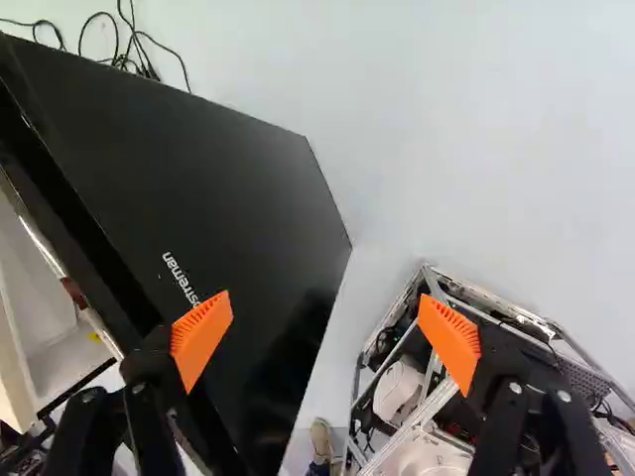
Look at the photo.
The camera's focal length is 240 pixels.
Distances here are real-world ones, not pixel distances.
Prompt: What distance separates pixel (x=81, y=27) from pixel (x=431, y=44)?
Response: Roughly 53.6 inches in a straight line.

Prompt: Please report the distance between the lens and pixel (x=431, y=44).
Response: It's about 27.5 inches away.

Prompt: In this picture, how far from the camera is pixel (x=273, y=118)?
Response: 34.1 inches, roughly.

